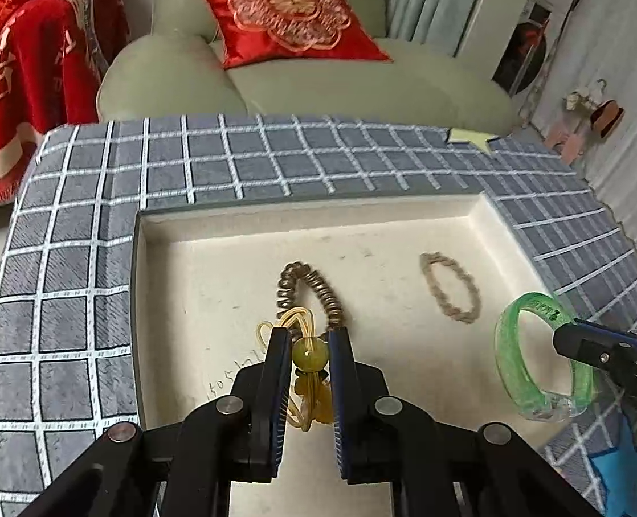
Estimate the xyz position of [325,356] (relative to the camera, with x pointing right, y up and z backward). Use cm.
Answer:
(0.3, -3.4, -11.9)

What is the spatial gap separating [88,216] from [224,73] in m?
0.522

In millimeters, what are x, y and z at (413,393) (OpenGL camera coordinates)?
(58, -82, -198)

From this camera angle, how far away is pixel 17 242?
0.629 ft

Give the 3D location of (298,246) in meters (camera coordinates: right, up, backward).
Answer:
(-0.014, 0.008, -0.249)

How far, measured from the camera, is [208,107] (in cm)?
47.9

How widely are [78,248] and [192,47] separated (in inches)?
23.66

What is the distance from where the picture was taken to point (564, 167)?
0.482 metres

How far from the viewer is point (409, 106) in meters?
0.659

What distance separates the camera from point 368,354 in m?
0.209

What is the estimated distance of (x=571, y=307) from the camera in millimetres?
280

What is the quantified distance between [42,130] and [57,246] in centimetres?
56.7

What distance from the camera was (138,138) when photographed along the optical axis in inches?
11.58

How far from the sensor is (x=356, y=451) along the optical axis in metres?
0.066

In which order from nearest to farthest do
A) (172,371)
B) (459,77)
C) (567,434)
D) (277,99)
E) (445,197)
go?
(172,371)
(567,434)
(445,197)
(277,99)
(459,77)

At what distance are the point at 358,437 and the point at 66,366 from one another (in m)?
0.182

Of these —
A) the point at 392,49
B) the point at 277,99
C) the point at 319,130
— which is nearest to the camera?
the point at 319,130

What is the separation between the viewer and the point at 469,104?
723 millimetres

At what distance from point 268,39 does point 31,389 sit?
757 mm

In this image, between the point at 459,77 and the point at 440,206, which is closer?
the point at 440,206

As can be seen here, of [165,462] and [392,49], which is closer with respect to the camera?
[165,462]

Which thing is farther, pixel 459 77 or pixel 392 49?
pixel 392 49

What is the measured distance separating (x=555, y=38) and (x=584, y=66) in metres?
0.285
